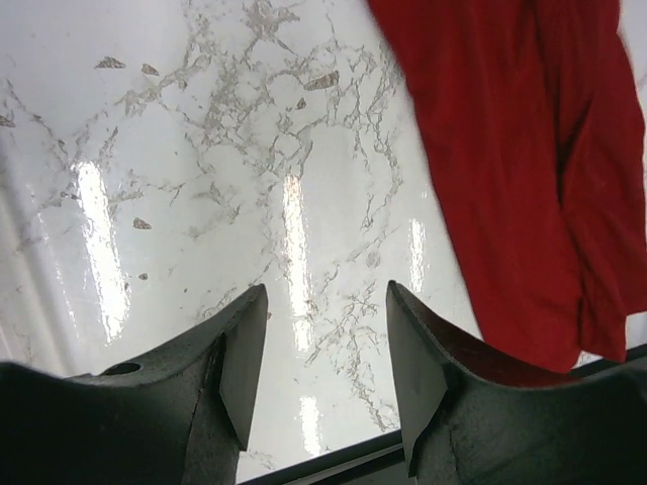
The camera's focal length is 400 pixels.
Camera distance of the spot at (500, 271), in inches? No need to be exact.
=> 14 in
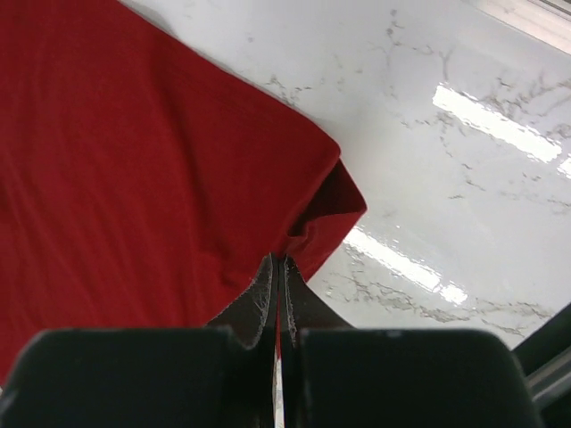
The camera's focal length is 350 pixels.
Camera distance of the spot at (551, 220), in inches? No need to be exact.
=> 9 in
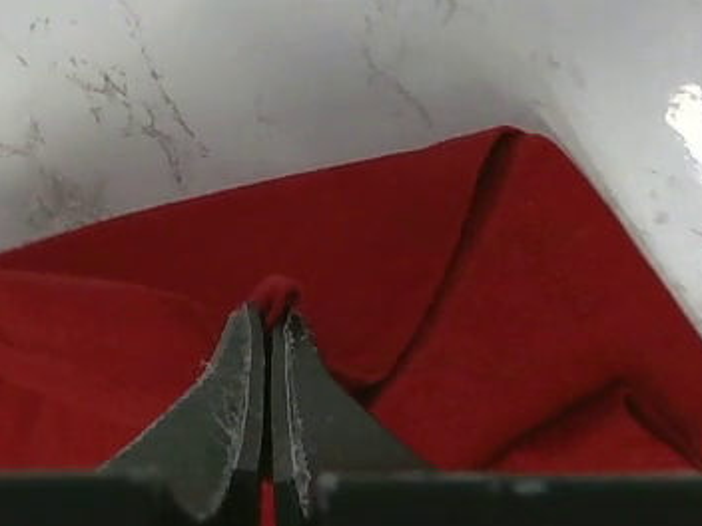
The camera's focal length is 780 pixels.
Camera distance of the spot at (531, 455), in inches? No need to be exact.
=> 9 in
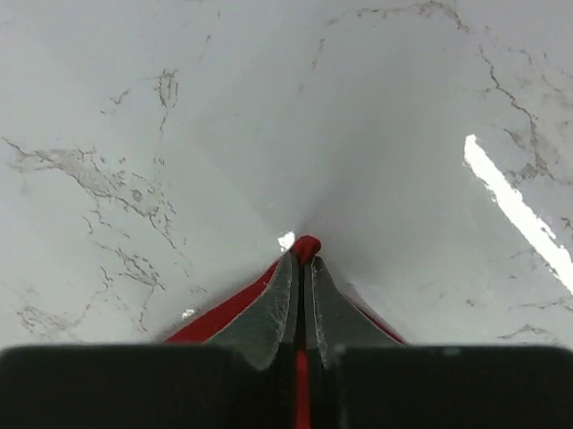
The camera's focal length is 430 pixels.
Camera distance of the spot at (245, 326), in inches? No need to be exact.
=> 3 in
